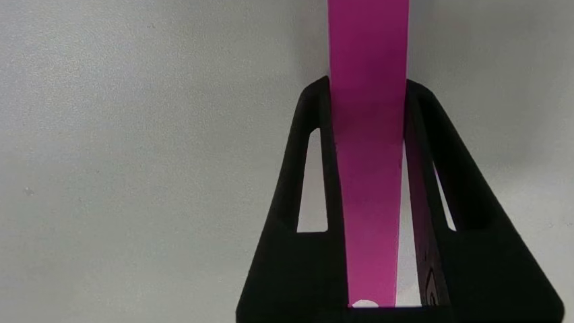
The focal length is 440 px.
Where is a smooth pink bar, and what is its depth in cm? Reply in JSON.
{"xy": [369, 42], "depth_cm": 10.4}
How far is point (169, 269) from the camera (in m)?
0.150
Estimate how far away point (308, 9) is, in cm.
11.7
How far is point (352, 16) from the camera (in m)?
0.102
